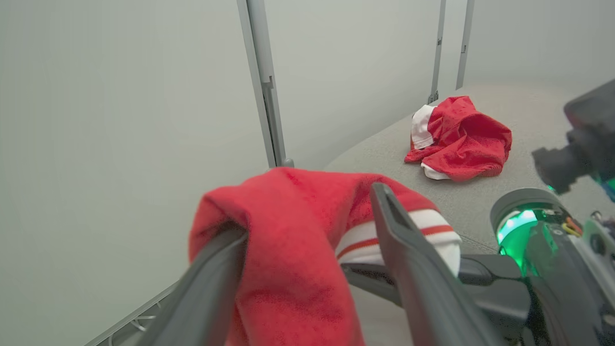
Q: distance between the surface at (562, 20) and the surface at (23, 306)?
A: 3.372 m
B: 0.931 m
C: 1.772 m

C

What's the depth of the surface at (196, 297) in this frame?
A: 0.009 m
B: 0.034 m
C: 0.017 m
D: 0.066 m

D

How far away from the viewer does the surface at (209, 297) sit?
A: 0.034 m
B: 0.017 m
C: 0.068 m

C

Depth estimate for the surface at (170, 249), please.
A: 0.390 m
B: 0.219 m
C: 1.236 m
D: 0.694 m

D

In the actual world, the surface at (451, 32) is how far from the surface at (170, 249)?
A: 2.405 m
B: 1.504 m

B

Estimate the real-world distance between the surface at (209, 297) and the surface at (258, 140).
A: 1.478 m
B: 0.379 m
C: 0.192 m
D: 0.748 m

D

From this vantage point, how far off is the surface at (258, 140)?
A: 0.518 m
B: 0.797 m

B

